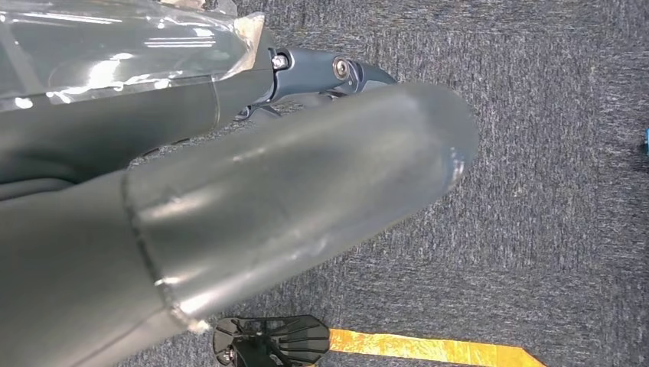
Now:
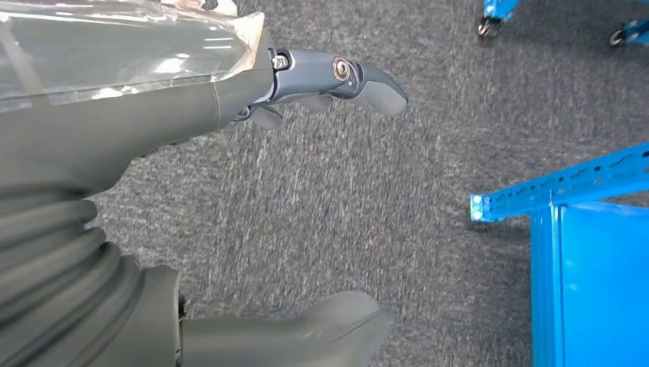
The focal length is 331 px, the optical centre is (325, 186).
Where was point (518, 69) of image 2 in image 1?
out of view
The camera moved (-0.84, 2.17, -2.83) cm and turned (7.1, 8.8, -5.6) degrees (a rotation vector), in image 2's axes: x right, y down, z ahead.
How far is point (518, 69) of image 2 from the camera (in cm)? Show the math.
Same point in image 1: out of view, so can't triangulate
Depth by eye: about 83.1 cm
